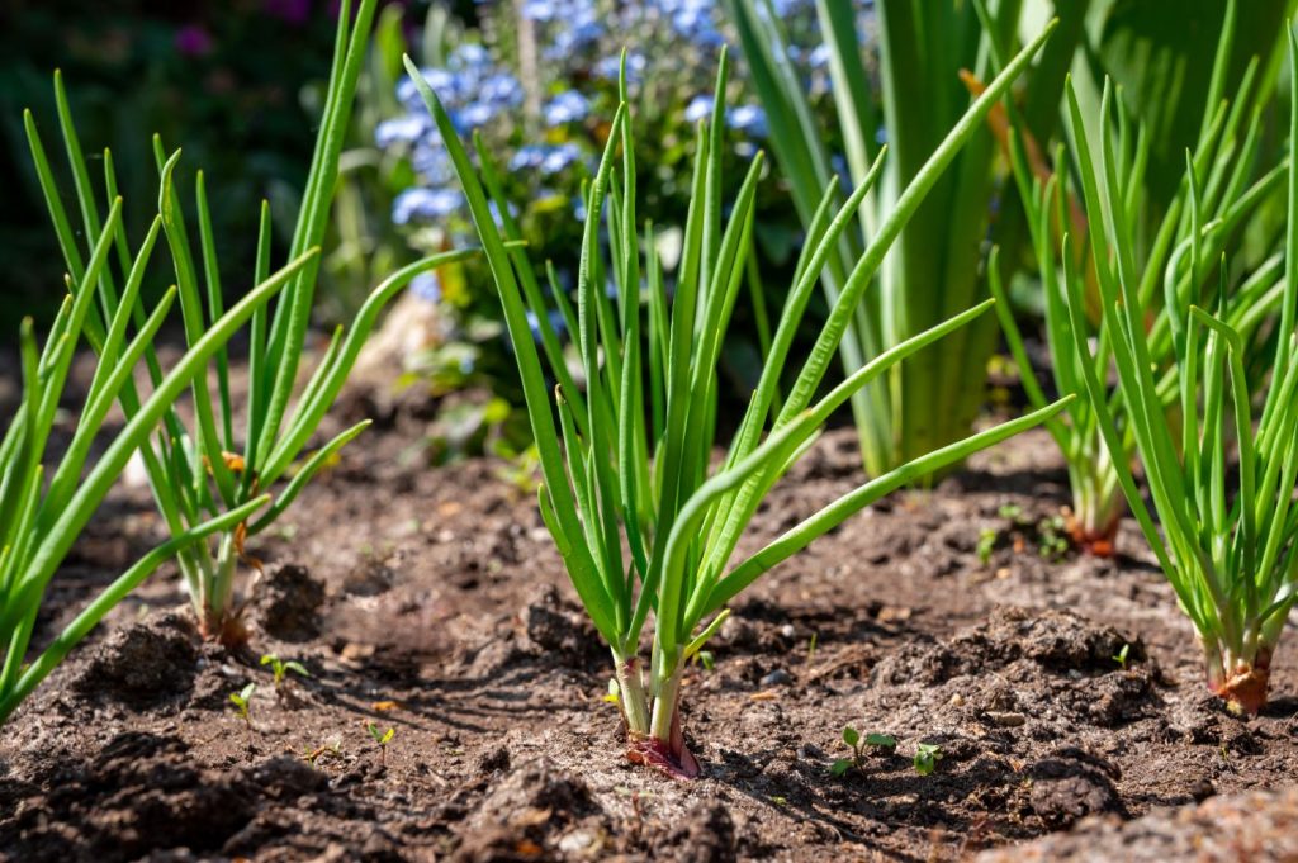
- the dirt clod at (x=145, y=662) depth value: 0.887 m.
- the green tubular leaf at (x=527, y=373) distance from viewpoint: 0.749 m.
- camera range to the spot at pixel (x=498, y=706): 0.893 m.
- camera depth of the green sprout in soil at (x=671, y=388): 0.773 m.
- the spot at pixel (x=1018, y=701) distance from viewpoint: 0.857 m.
